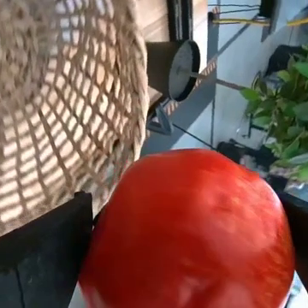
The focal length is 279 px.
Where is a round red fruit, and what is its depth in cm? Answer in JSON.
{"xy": [189, 231], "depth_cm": 7.4}
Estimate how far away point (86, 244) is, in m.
0.10
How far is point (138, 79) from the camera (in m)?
0.21
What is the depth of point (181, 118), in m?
2.76
